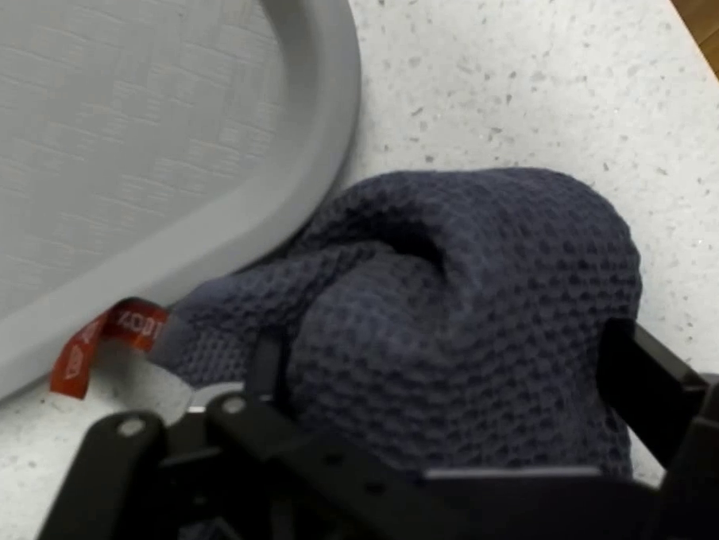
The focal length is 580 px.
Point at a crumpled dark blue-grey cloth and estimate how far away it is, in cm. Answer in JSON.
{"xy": [520, 262], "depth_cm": 13.6}
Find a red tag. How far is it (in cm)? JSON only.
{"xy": [134, 323], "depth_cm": 16.9}
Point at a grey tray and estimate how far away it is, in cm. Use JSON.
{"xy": [59, 159], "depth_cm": 17.3}
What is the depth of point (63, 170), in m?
0.174
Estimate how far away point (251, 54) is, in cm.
17.0
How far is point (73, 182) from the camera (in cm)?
17.5
